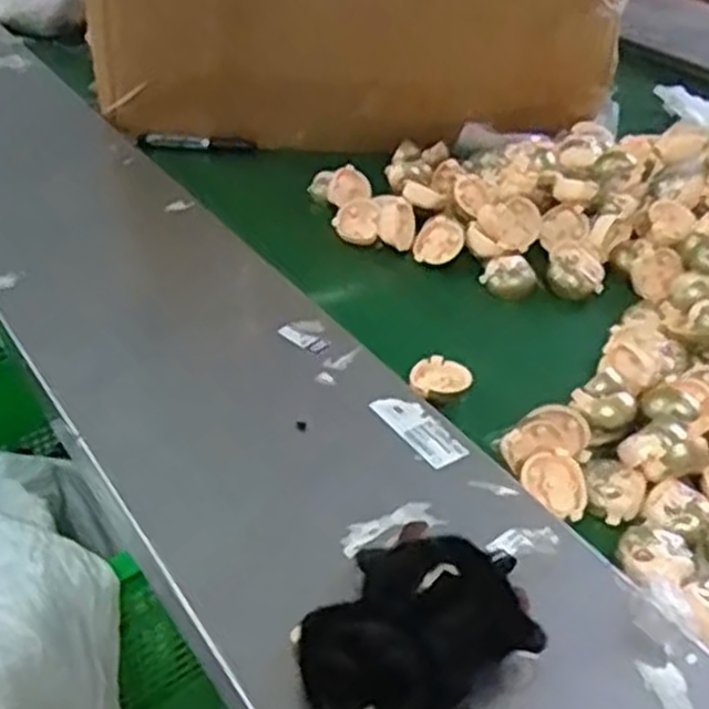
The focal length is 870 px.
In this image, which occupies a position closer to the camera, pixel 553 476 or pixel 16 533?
pixel 553 476

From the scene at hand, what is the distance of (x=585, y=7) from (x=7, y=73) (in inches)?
28.11

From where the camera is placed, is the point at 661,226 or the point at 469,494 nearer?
the point at 469,494

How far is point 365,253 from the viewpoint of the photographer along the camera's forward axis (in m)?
0.892

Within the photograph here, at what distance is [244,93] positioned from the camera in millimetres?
1036

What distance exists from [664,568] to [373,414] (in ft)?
0.719

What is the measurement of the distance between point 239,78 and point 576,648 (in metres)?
0.766

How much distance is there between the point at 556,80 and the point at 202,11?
16.31 inches

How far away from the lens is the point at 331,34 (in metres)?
1.009

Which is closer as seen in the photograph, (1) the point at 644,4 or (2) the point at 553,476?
(2) the point at 553,476

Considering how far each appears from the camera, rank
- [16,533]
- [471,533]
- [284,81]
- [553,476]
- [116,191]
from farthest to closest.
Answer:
[284,81]
[116,191]
[16,533]
[553,476]
[471,533]

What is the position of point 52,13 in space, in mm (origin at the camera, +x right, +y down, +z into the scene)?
(-455, -514, 1282)

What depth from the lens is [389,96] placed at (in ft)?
3.443

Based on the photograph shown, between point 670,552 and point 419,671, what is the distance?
231 mm

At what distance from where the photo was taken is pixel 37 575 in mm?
713

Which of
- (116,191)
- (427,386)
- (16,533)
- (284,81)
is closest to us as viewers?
(427,386)

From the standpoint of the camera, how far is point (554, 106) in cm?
104.9

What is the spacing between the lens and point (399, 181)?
917mm

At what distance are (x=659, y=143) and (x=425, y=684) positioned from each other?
0.711 m

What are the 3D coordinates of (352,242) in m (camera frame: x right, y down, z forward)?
(-0.002, -0.113, 0.872)

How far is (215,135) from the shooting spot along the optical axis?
1.042m

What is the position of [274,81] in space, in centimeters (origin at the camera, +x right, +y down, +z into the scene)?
(-9.6, -32.6, 103.4)

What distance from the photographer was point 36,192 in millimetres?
909
